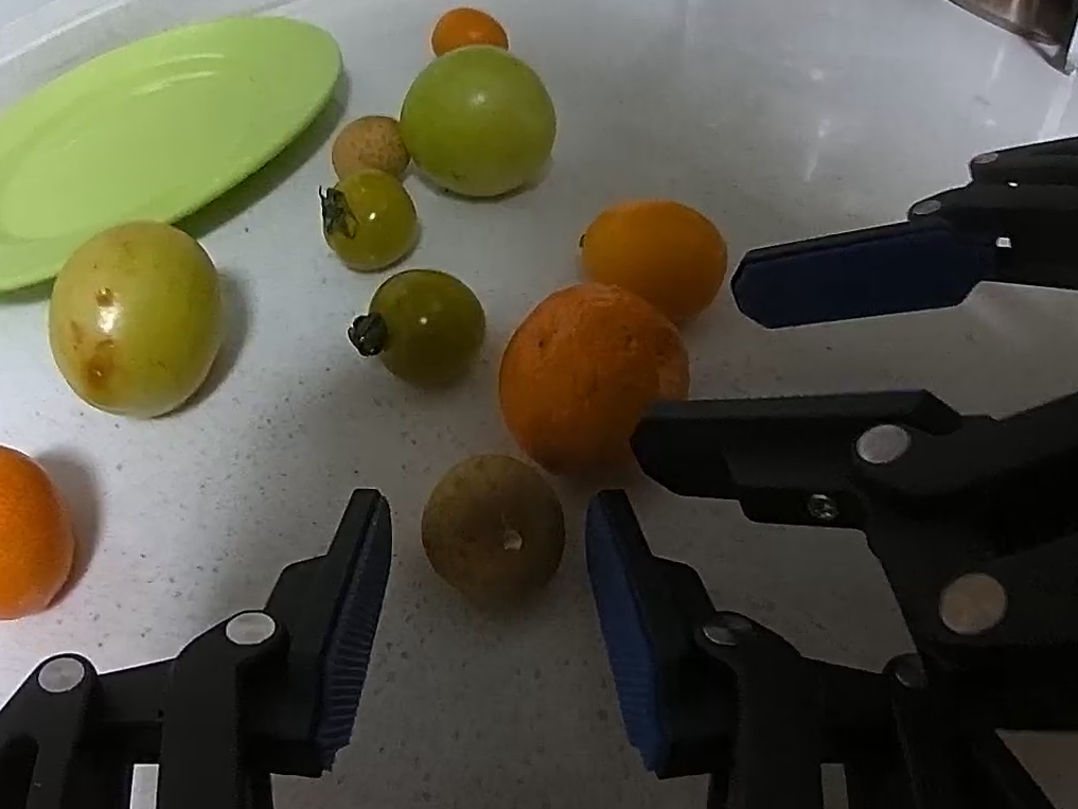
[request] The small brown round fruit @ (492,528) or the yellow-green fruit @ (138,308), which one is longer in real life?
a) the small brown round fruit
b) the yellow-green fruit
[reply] b) the yellow-green fruit
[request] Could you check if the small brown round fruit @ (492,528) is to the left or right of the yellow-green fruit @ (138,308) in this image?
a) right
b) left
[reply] a) right
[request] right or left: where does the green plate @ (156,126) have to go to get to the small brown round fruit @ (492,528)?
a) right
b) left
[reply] a) right
